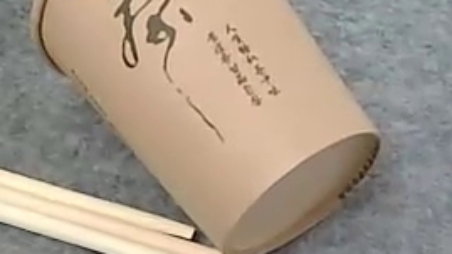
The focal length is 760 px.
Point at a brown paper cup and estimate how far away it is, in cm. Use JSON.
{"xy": [160, 10], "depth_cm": 19.5}
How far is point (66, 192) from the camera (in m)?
0.221
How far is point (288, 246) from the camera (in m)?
0.225
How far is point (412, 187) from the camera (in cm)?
24.8
